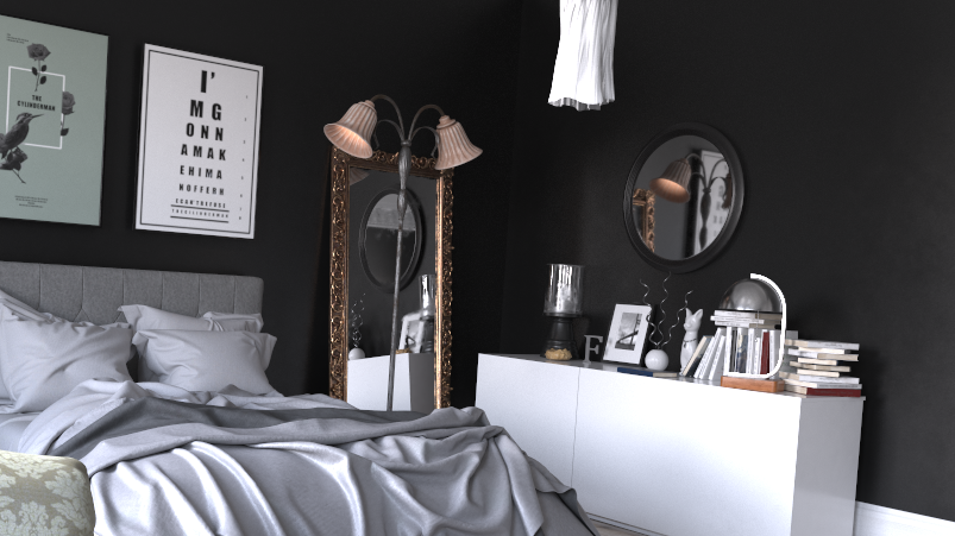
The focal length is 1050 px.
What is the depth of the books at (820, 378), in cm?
543.3
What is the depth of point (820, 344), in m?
5.409
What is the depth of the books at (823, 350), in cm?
544.3
